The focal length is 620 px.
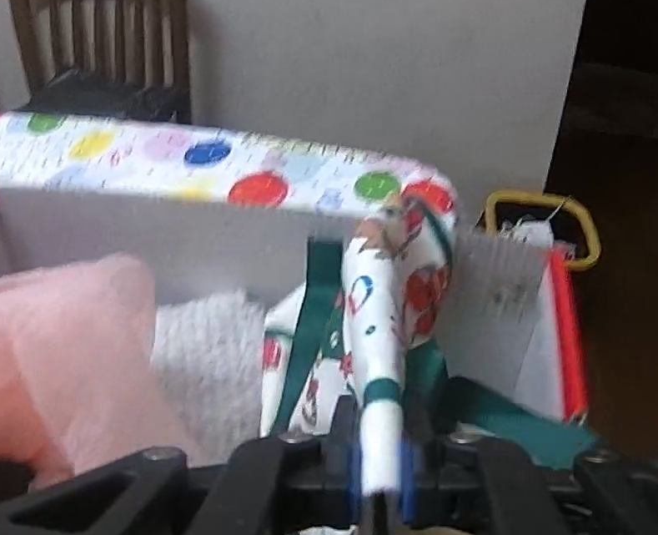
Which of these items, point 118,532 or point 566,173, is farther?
point 566,173

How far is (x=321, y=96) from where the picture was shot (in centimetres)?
122.0

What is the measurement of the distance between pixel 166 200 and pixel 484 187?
1.13 meters

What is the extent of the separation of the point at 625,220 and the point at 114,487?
186.5cm

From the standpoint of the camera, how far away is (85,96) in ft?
3.69

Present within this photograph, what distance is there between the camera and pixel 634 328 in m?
1.36

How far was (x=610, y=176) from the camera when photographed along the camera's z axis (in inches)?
74.03

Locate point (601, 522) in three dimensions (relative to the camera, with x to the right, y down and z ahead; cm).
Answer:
(3.6, 3.5, 7.4)

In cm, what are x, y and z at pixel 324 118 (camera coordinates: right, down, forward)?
(-1.1, -30.5, 124.8)

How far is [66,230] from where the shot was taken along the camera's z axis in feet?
0.94

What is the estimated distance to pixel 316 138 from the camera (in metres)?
1.28

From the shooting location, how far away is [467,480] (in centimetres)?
9.4

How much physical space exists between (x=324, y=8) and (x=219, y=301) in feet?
3.14

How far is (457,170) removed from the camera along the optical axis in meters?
1.29

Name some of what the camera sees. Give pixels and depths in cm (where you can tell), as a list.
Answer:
- box (163,222): 27.5 cm
- white towel (213,364)
- yellow bin (540,222)
- wooden chair (100,30): 115.7 cm

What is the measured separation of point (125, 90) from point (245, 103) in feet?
0.83

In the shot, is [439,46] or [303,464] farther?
[439,46]

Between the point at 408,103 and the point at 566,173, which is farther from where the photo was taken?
the point at 566,173
